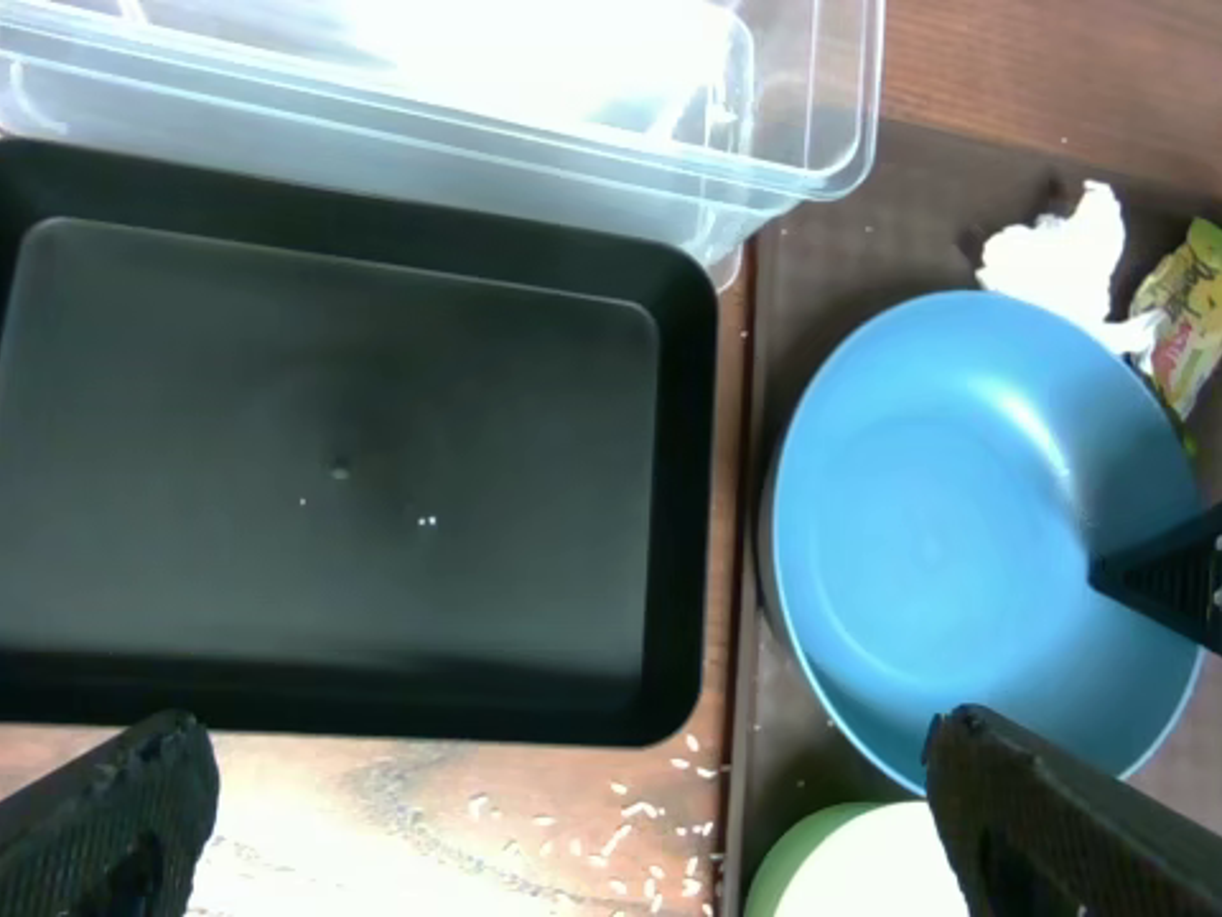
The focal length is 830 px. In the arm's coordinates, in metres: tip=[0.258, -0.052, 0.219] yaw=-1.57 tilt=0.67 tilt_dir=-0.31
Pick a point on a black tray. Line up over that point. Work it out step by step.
Black tray: at (291, 472)
Where the gripper would land: (420, 651)
Offset right in the image ≈ -0.051 m
Offset up in the image ≈ 0.065 m
Image right, in the arm's axes = (cos(yaw), sin(yaw)) = (cos(-1.57), sin(-1.57)) = (0.001, -1.000)
Image up, in the arm's axes = (-sin(yaw), cos(yaw)) = (1.000, 0.001)
Move = offset right × image right + offset up × image up = -0.051 × (0.001, -1.000) + 0.065 × (1.000, 0.001) = (0.065, 0.051) m
New position = tip + move = (0.258, -0.052) + (0.065, 0.051) = (0.323, -0.001) m
Length of the move = √(0.065² + 0.051²) = 0.083 m
Already lined up (within 0.02 m)? 0.083 ≥ 0.02, so no
